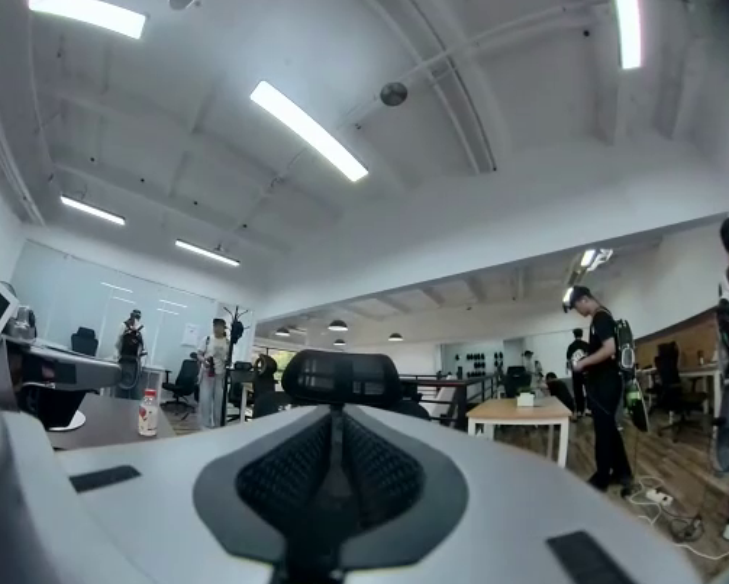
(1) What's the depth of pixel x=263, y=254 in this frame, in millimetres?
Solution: Approx. 4237mm
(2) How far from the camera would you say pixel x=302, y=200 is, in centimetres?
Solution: Approx. 305.1cm
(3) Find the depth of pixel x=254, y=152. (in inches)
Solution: Approx. 87.2in
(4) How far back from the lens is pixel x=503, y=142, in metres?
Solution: Approx. 1.928m
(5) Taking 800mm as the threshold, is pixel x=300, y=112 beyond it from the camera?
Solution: Yes
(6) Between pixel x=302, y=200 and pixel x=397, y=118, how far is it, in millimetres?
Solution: Approx. 1762mm
